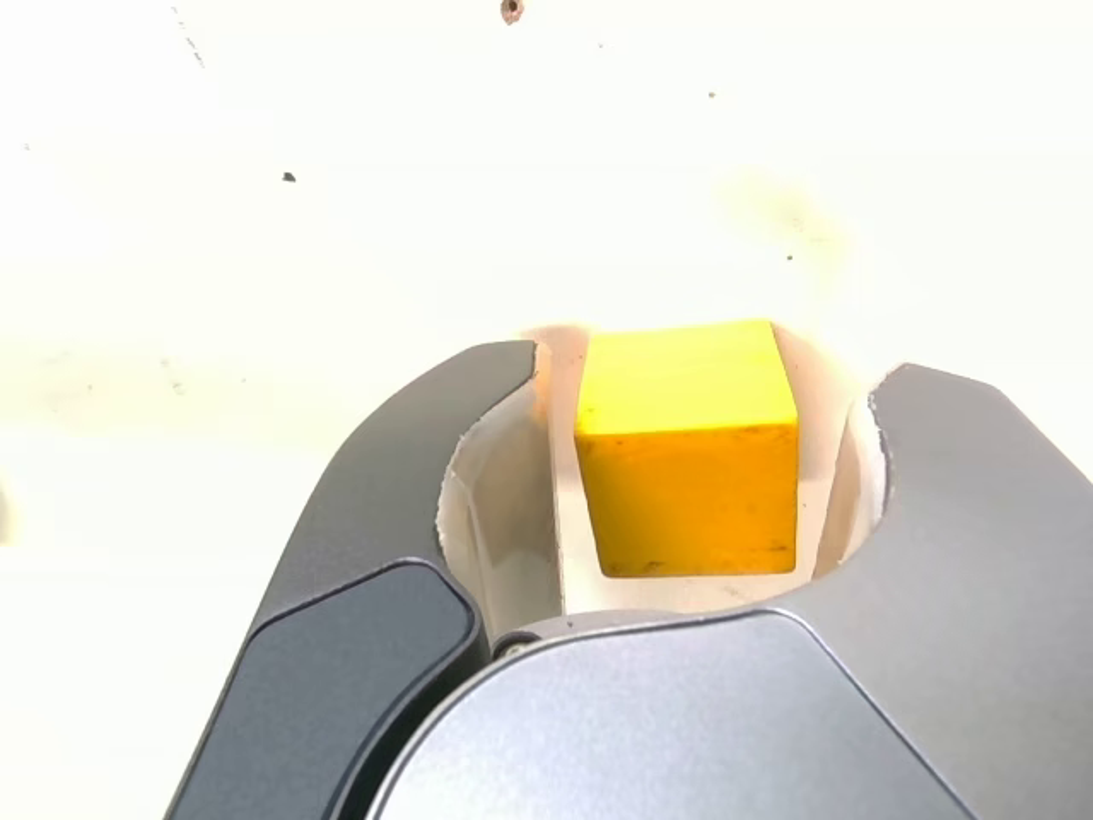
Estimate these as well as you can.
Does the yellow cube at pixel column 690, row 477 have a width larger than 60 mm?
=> No
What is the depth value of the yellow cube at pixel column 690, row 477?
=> 11.8 cm
